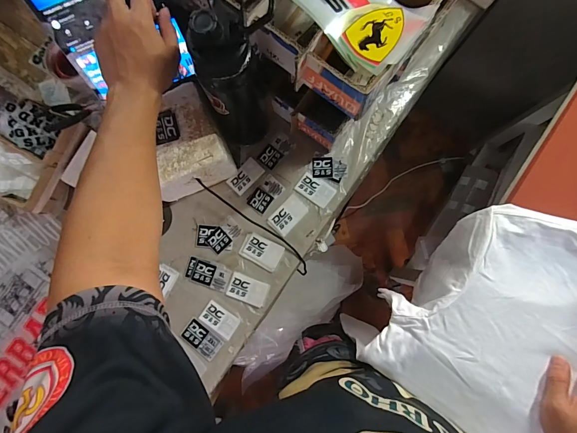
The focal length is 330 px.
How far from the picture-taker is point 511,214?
0.44 meters

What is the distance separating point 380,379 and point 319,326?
34.4 cm

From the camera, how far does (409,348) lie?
1.448ft

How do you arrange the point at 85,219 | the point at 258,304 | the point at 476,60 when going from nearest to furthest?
the point at 85,219 < the point at 258,304 < the point at 476,60

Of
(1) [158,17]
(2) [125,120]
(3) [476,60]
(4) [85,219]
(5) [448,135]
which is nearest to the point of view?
(4) [85,219]

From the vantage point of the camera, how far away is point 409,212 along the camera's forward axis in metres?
1.29

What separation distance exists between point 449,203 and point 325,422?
88.8 cm

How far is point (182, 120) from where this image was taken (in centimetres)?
49.8

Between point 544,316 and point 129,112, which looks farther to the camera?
point 544,316

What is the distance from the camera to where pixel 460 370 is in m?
0.43

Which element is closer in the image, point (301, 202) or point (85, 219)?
point (85, 219)

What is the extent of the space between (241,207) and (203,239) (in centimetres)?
8.8

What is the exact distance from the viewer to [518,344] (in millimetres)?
429

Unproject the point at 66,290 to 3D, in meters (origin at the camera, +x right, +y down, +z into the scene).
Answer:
(-0.173, 0.057, 0.256)

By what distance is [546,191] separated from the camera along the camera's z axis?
49.9cm

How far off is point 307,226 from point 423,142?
961 millimetres

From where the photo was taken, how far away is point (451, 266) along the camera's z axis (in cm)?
48.3

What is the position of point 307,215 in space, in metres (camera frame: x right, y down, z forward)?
(0.034, -0.001, 0.583)

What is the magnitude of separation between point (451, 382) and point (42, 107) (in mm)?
767

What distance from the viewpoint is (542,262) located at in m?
0.44

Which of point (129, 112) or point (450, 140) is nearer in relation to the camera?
point (129, 112)

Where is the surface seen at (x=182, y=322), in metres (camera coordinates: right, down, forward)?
(-0.184, 0.185, 0.573)

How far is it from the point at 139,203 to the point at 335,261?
0.76 meters
